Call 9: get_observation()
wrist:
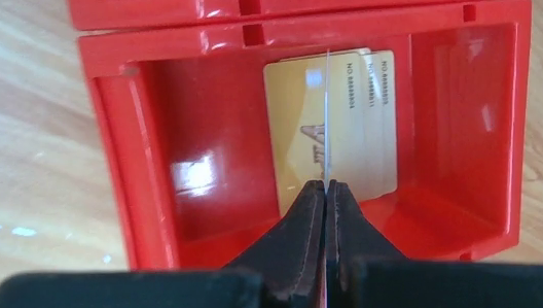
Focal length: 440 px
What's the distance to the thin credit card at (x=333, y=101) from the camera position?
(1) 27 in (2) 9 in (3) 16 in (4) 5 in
2
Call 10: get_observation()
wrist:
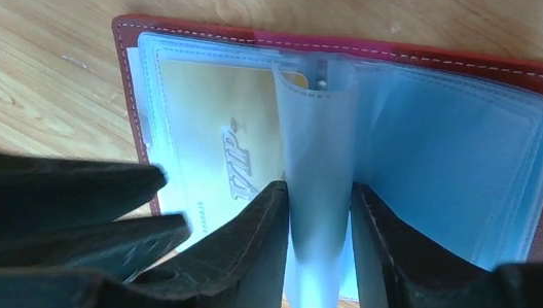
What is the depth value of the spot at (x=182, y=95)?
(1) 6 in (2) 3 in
1
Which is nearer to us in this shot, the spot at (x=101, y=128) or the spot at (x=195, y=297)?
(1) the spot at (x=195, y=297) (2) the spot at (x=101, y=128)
1
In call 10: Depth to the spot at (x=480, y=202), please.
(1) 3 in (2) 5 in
2
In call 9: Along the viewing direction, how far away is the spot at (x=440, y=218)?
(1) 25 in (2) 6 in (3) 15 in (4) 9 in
4
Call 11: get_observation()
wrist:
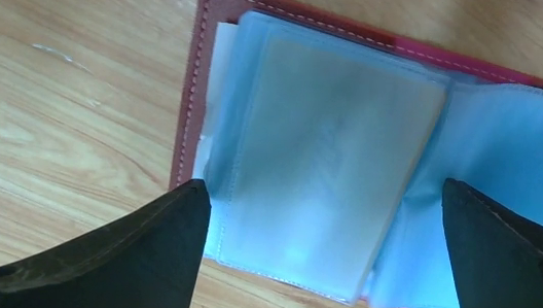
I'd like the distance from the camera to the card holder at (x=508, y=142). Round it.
5 in.
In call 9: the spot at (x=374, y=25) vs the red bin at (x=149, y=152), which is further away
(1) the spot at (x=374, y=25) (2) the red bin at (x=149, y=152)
2
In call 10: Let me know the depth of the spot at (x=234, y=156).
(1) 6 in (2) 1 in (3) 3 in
1
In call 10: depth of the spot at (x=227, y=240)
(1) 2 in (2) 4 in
2
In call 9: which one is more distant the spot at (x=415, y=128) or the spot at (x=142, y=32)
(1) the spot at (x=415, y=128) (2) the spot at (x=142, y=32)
1
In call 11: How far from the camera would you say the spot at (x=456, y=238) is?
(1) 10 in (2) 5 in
2
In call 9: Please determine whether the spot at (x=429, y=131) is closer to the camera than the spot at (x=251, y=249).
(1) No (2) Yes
1
